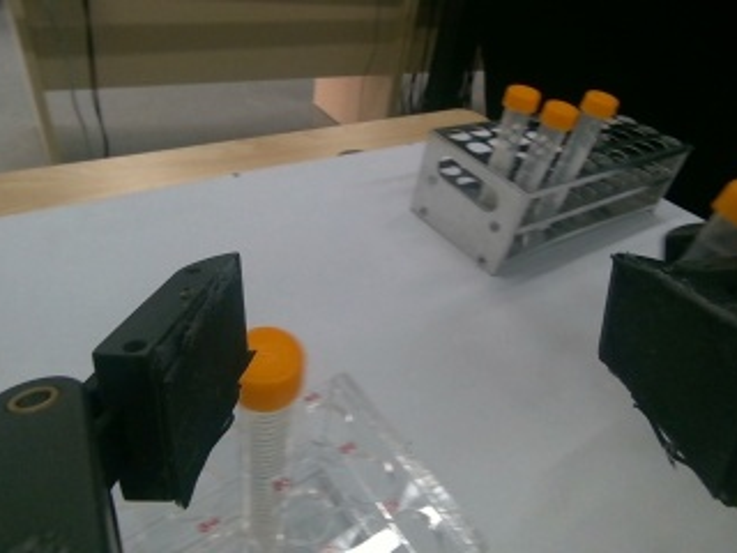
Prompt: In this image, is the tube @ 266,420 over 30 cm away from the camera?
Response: No

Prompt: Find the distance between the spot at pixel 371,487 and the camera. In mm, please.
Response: 163 mm

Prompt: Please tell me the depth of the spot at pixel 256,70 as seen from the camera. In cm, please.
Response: 156.4 cm

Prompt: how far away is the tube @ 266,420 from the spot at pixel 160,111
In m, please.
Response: 2.225 m

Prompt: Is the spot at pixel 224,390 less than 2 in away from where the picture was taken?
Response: No

